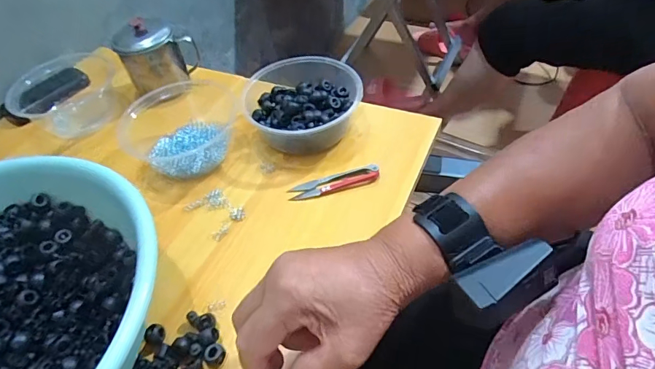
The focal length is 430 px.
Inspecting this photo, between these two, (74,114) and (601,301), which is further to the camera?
(74,114)

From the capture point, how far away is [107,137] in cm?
61.2

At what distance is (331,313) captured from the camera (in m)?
0.258

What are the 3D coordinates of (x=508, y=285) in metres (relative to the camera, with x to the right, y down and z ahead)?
(0.108, 0.061, 0.256)

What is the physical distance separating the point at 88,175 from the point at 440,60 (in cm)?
128.9

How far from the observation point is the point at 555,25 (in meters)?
0.872

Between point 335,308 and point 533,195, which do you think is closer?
point 335,308

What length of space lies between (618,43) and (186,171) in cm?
91.0

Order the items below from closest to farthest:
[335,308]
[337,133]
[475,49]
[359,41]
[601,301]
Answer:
[601,301] < [335,308] < [337,133] < [475,49] < [359,41]

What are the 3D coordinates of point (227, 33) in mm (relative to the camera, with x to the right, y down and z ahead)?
(-238, -359, 1009)

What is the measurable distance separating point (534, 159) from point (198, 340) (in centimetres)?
30.4

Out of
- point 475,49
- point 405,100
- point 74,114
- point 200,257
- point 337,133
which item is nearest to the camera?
point 200,257

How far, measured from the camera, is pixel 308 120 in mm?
475

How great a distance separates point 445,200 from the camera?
0.975ft

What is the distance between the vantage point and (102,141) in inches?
24.05

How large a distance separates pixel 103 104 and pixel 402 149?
42.0 cm

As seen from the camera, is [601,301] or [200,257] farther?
[200,257]

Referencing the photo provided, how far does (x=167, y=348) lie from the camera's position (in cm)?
36.3

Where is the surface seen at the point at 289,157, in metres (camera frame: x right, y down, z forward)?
(-0.045, -0.032, 0.515)

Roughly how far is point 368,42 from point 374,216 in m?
1.180

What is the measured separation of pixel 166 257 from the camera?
43.7 centimetres

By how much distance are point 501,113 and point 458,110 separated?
145 mm

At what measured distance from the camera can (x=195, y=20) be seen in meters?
0.929
